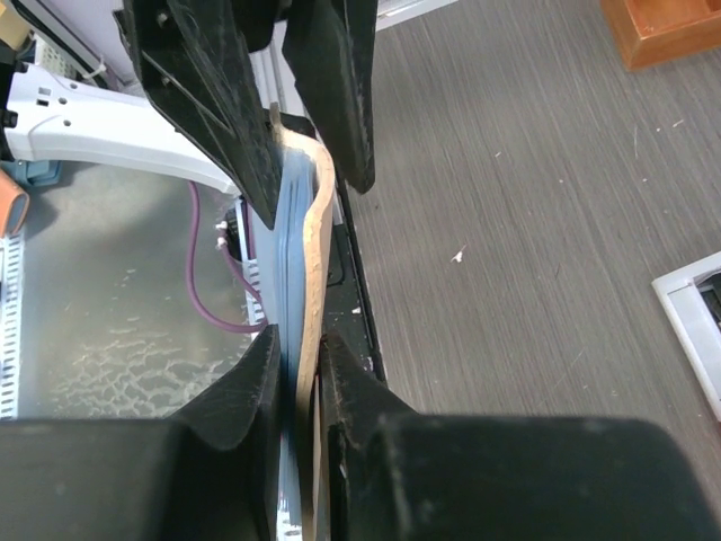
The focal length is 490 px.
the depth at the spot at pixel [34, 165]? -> 25.9 in
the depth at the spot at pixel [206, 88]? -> 6.7 in
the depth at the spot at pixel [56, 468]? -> 1.2 in
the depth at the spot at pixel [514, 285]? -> 19.5 in
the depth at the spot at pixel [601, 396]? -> 17.7 in
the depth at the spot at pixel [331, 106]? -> 7.6 in
